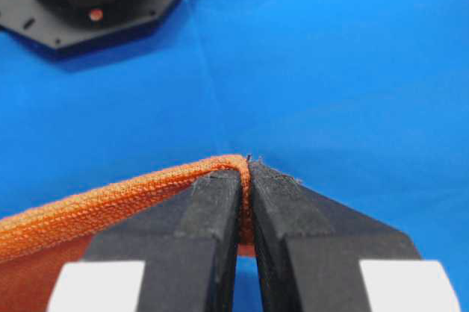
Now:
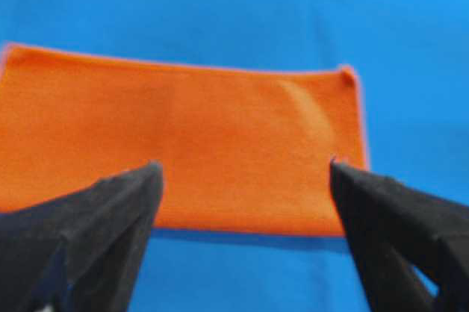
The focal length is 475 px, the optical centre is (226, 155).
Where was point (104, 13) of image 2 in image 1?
out of view
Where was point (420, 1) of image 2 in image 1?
[376, 122]
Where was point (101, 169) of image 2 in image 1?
out of view
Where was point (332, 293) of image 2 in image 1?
out of view
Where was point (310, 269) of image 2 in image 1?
out of view
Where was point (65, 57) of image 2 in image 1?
out of view
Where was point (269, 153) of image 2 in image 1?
out of view
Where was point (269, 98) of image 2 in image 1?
out of view
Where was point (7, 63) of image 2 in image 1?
out of view
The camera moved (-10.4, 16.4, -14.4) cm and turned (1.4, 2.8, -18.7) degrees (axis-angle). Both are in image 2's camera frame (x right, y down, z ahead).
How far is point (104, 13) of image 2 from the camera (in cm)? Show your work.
In image 1: out of view, so can't triangulate
Depth ~ 44.3 cm
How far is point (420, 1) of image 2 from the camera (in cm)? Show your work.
In image 1: (376, 122)
Lens distortion: small
With the camera's turn undone = (376, 122) rotated by (-1.4, -2.8, 18.7) degrees = (352, 179)
Shift in y = 179 - 1 = 178 px
Pixels from centre = 179 - 155 = 24 px
Depth = (focal length * move down - pixels from centre * move ahead) / shift = (475 * 16.4 - 24 * (-14.4)) / 178 = (7790 - (-345.6)) / 178 = 8135.6 / 178 = 45.7 cm
